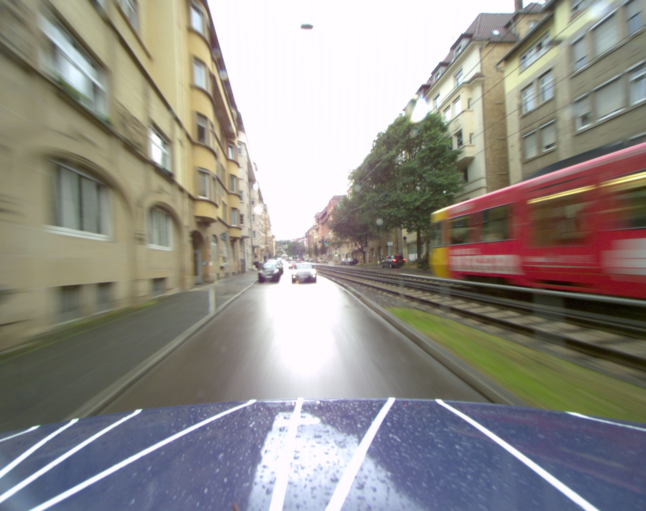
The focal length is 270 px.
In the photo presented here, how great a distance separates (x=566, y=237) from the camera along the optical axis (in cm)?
739

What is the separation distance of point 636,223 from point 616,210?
39cm

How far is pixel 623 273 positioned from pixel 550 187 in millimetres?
2518

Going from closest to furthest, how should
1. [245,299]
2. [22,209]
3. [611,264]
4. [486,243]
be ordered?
[22,209] → [611,264] → [486,243] → [245,299]

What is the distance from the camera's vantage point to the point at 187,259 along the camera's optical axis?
12567 mm

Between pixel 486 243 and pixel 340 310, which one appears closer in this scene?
pixel 340 310

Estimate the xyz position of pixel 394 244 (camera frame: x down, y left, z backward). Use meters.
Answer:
(-1.66, -11.29, -44.81)

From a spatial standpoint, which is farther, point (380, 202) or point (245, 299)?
point (380, 202)

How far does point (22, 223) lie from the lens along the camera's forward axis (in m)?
4.59

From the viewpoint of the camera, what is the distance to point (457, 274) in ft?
36.3

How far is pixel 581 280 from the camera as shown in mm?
6688

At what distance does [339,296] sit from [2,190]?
392 inches

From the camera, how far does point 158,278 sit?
9892 millimetres

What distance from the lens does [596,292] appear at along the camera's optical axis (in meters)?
7.66

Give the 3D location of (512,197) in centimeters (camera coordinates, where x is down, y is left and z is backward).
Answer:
(-169, -547, -846)

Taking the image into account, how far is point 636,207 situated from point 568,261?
1.61 metres

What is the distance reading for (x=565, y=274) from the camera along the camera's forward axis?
7041 mm

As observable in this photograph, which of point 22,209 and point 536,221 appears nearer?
point 22,209

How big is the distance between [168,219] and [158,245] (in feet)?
4.12

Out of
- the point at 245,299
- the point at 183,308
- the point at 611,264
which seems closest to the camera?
the point at 611,264

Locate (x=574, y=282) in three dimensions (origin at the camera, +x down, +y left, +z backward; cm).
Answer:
(65, -584, -684)

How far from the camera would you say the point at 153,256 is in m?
9.86

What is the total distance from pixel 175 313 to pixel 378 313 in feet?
19.9
